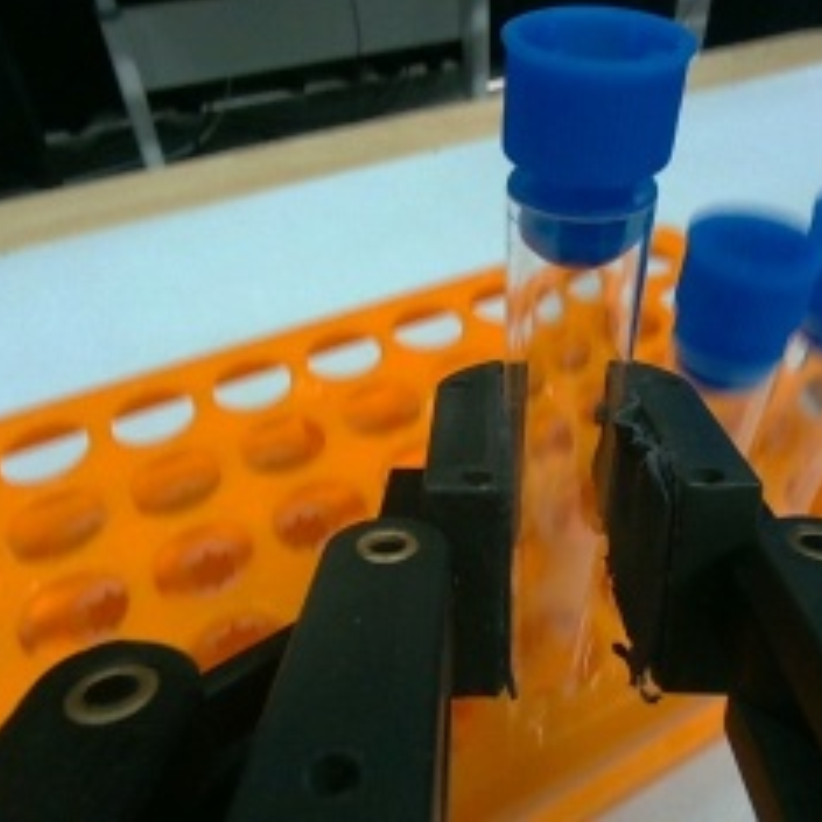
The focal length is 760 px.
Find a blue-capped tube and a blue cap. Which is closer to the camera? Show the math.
Blue-capped tube: pixel (564, 138), depth ~ 5.9 cm
Blue cap: pixel (750, 267), depth ~ 8.4 cm
Comparison: 5.9 < 8.4
Answer: blue-capped tube
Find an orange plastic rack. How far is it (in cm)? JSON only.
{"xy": [124, 515], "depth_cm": 14.7}
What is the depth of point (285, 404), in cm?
17.2
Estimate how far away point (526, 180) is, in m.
0.065
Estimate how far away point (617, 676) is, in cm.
11.7
